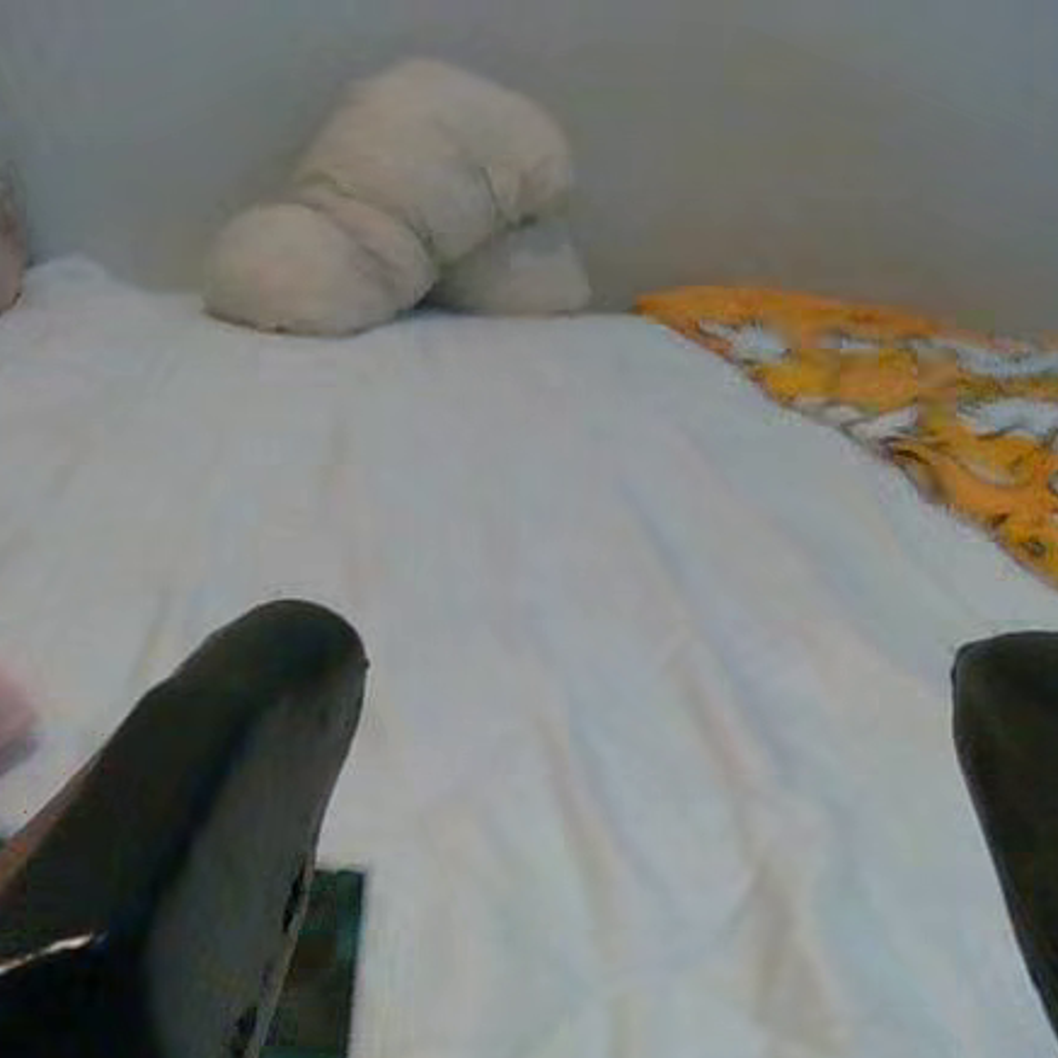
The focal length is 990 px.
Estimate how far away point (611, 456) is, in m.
0.755
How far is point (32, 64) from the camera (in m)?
1.036
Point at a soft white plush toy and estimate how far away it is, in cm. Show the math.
Position in the image: (432, 187)
Edge pixels: (251, 209), (571, 178)
Apparent span = √((571 − 251)² + (209 − 178)²) = 321 px
Real span ≈ 35.5 cm
Distance = focal length × real span ÷ apparent span = 990 × 35.5 ÷ 321 = 109.5 cm
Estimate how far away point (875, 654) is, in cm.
52.3
